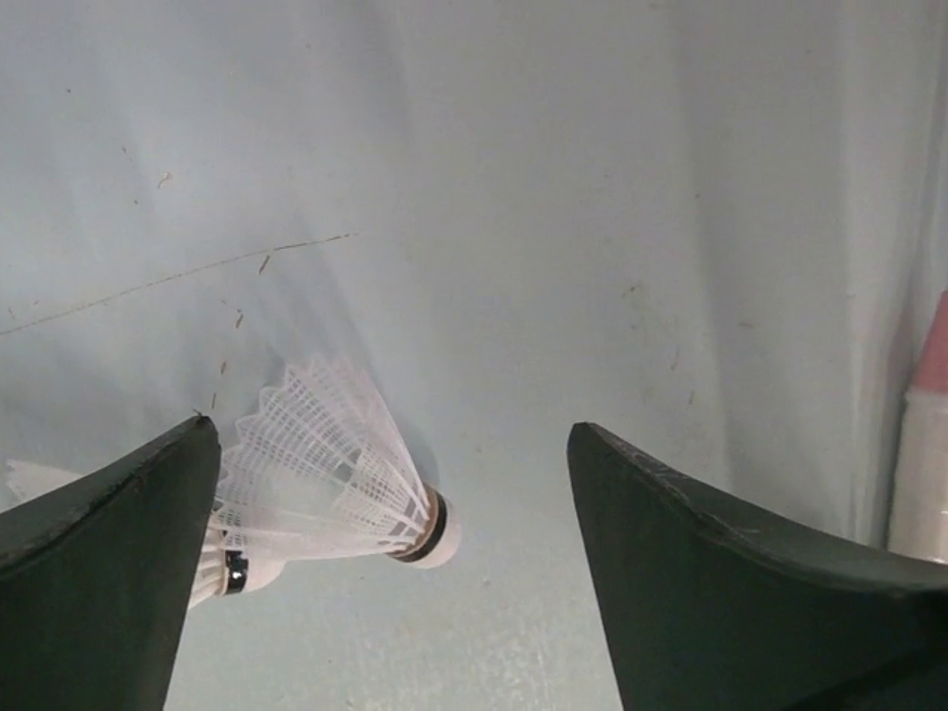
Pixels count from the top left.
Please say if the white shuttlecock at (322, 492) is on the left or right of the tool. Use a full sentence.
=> The white shuttlecock at (322, 492) lies to the gripper's left.
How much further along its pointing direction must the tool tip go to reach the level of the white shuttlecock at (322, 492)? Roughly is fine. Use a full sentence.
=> Along the gripper's pointing direction, the white shuttlecock at (322, 492) lies ahead of the fingertips by 0.02 m.
